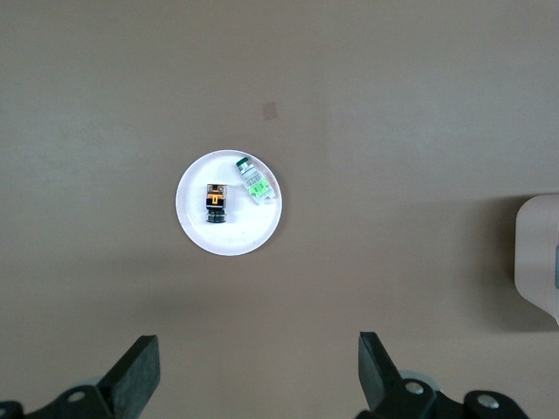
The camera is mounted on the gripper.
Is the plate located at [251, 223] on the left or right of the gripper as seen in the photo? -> Left, judging by the image.
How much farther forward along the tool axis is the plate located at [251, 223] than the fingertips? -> 44.7 centimetres.
